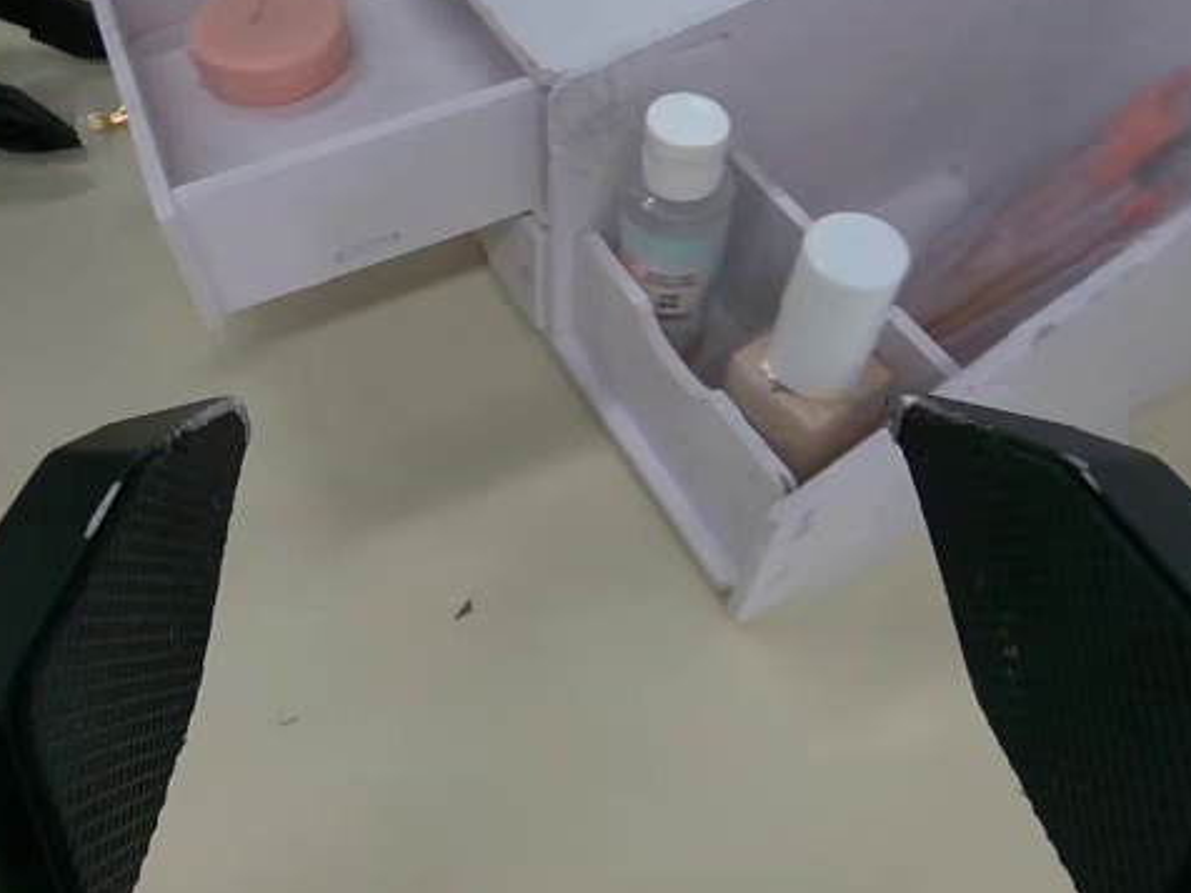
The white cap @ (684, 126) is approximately 2.1 cm in width.
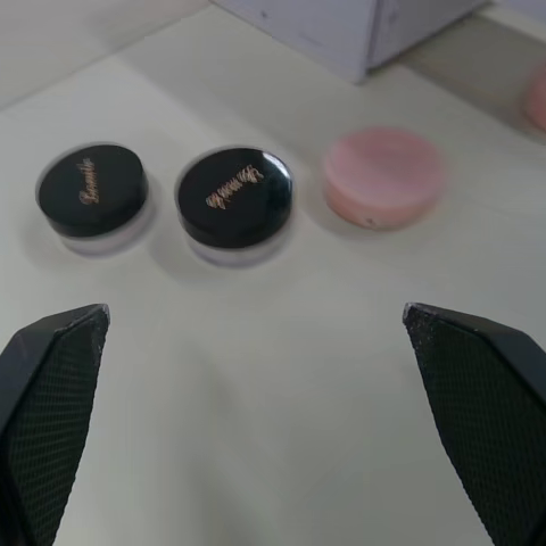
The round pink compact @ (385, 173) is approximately 5.2 cm in width.
